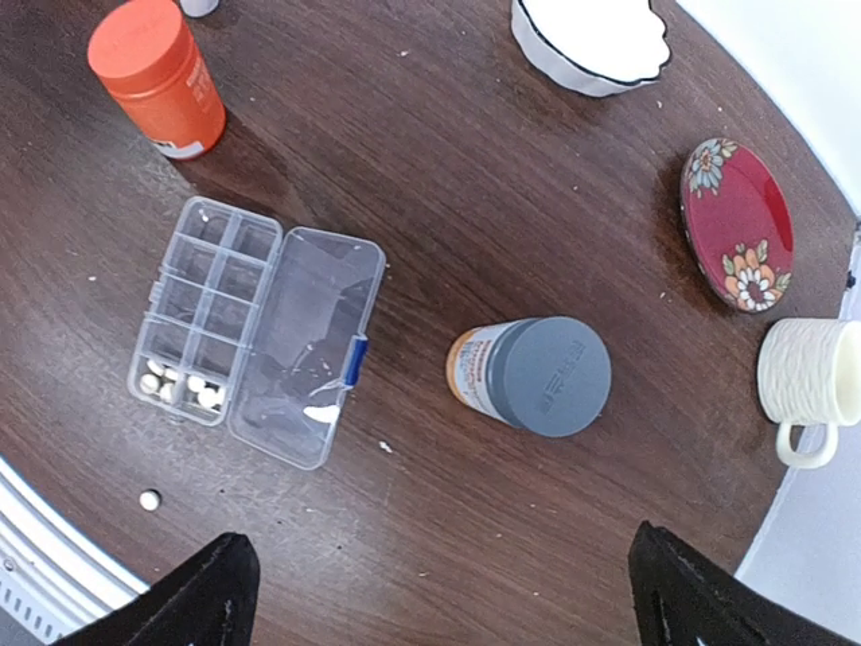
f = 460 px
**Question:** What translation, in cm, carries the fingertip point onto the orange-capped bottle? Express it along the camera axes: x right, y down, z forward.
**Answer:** -13.7, -17.6, 6.5

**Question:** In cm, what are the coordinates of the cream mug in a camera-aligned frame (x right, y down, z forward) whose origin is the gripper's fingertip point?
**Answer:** 30.3, -1.3, 19.4

